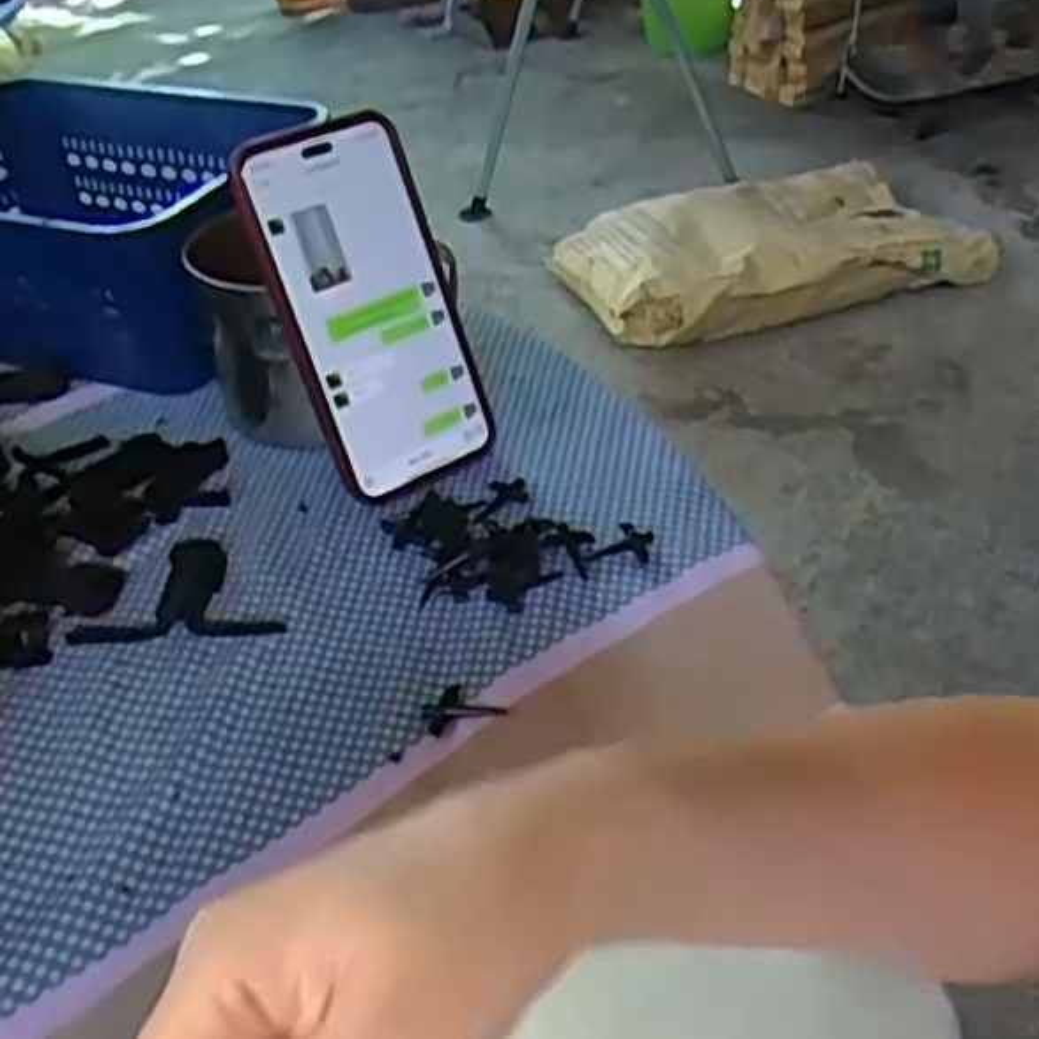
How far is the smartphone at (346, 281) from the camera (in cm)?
50.7
